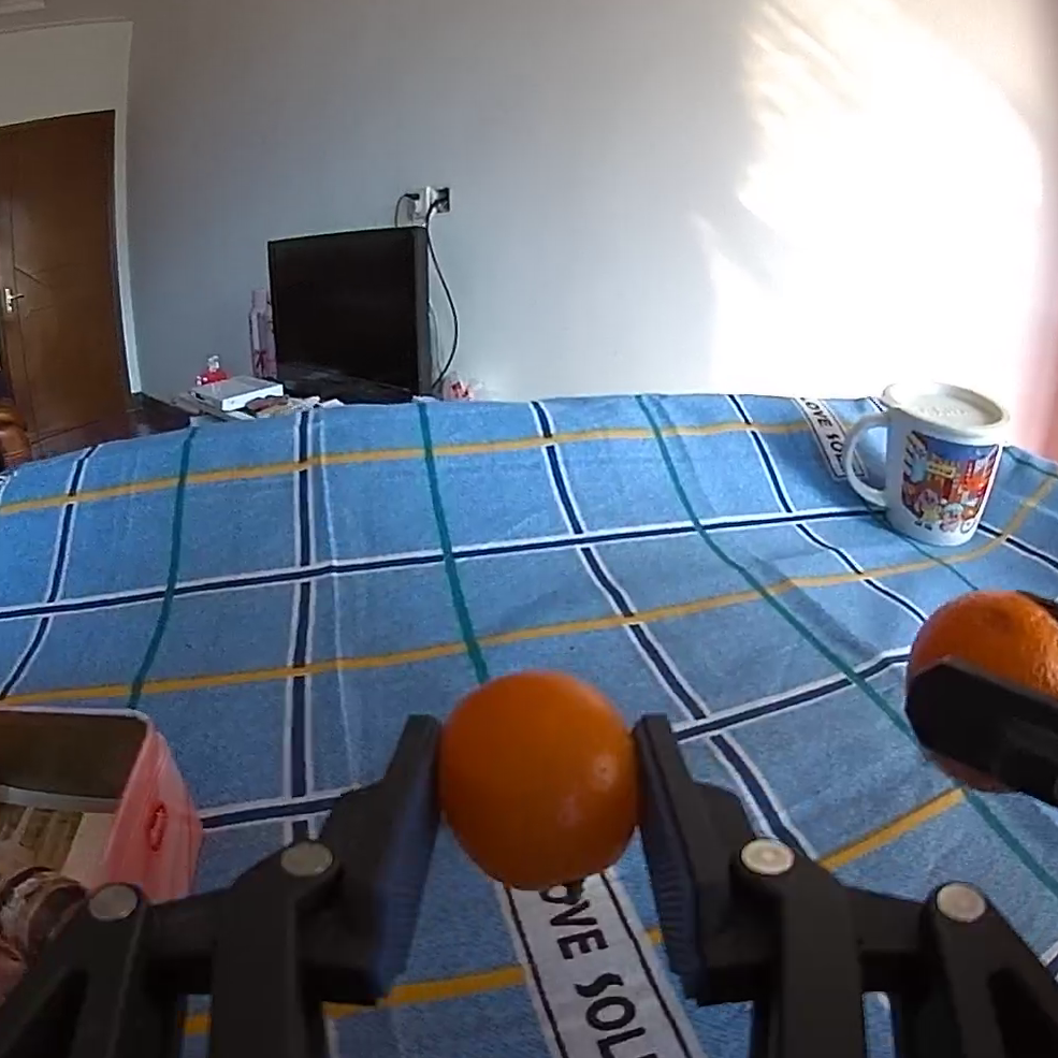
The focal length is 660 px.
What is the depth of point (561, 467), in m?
0.411
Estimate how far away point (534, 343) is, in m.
1.518
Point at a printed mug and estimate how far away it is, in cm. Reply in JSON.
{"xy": [945, 432], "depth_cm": 35.6}
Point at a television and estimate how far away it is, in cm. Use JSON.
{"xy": [349, 296], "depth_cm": 165.2}
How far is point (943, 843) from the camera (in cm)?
18.4
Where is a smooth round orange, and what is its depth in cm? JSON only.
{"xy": [534, 766], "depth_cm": 10.2}
